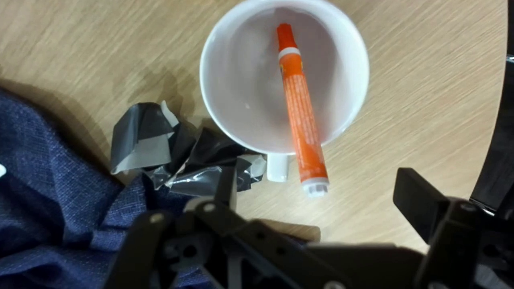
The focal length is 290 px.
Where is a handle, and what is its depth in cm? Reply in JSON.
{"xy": [278, 168], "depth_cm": 19.2}
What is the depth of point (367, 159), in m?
0.288
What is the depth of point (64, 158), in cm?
26.1
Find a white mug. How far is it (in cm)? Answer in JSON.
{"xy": [255, 88], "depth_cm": 20.5}
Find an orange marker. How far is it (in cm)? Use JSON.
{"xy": [300, 108], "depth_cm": 16.4}
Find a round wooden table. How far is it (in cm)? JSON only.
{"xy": [421, 100], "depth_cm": 25.7}
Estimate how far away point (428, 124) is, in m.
0.269
